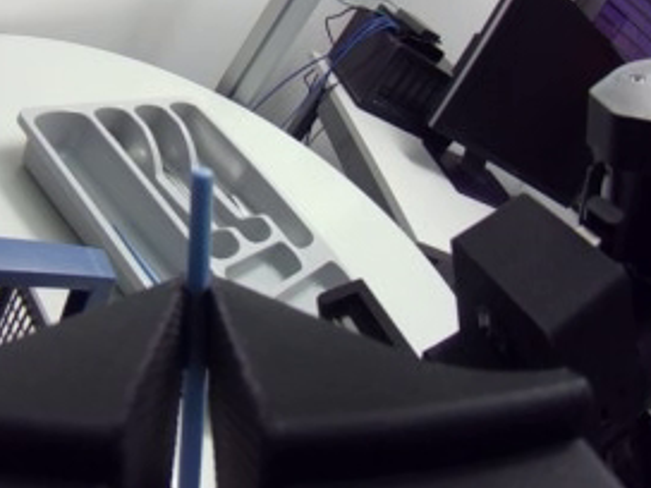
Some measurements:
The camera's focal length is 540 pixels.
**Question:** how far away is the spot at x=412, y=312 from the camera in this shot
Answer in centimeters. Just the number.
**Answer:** 77.8

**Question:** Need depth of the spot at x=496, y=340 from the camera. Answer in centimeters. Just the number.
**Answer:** 14.2

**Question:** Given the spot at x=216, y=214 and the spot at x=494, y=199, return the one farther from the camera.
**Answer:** spot at x=494, y=199

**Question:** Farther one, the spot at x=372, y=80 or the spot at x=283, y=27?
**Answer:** spot at x=372, y=80

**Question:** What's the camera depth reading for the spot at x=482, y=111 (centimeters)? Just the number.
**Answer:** 121.1

